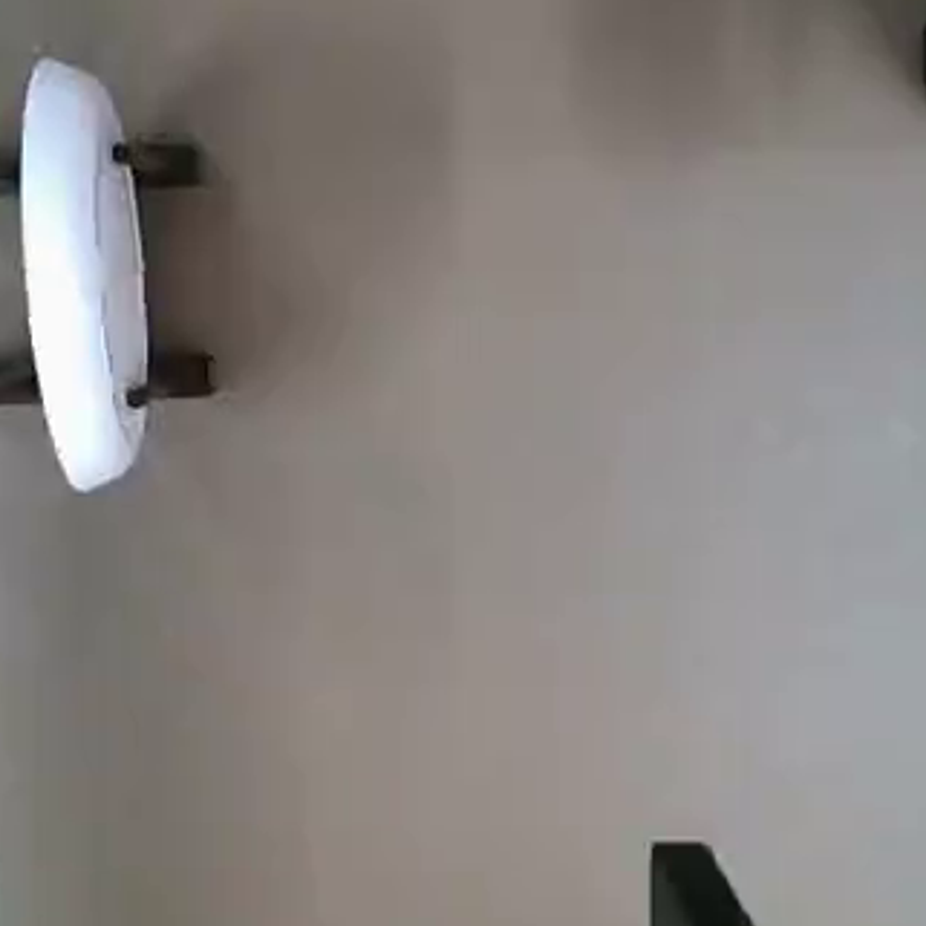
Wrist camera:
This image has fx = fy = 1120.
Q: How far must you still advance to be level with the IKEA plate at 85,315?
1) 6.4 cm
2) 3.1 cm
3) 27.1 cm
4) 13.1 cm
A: 3)
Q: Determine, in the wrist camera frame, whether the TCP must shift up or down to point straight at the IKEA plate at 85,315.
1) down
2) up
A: 2)
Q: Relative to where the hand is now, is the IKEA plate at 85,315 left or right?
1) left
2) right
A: 1)
